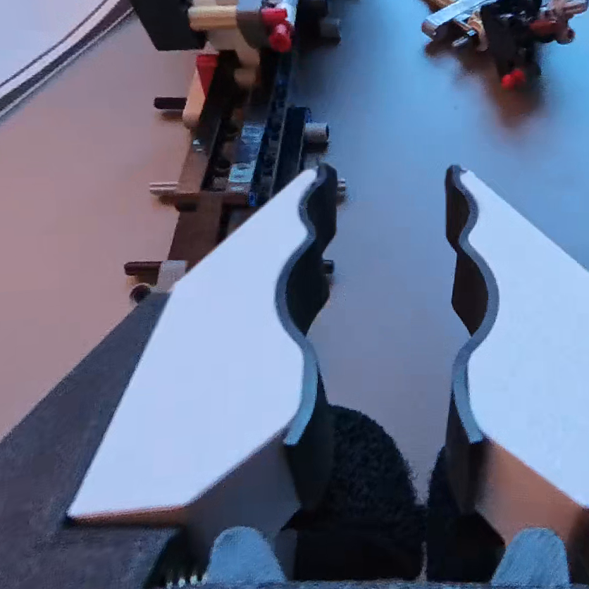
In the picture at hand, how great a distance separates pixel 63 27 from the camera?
265 millimetres

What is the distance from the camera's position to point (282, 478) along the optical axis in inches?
2.86

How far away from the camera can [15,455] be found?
78 millimetres

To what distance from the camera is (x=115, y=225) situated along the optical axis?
8.56 inches

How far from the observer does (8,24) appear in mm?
274

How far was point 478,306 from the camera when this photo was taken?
98 millimetres

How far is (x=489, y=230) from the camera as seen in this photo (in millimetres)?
105

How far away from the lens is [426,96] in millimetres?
210
